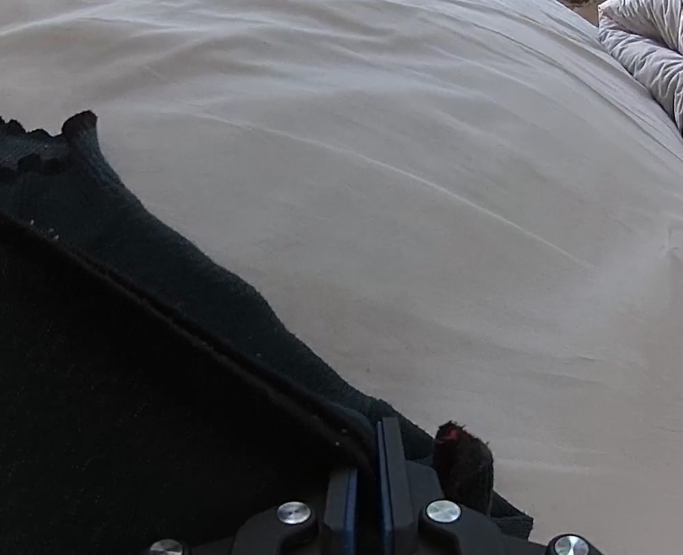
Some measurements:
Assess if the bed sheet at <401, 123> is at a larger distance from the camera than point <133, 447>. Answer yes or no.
Yes.
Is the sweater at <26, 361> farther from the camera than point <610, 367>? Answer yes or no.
No.
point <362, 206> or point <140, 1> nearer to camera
Point <362, 206>.
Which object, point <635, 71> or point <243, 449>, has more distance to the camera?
Point <635, 71>.
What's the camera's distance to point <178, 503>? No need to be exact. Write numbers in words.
Ten centimetres.
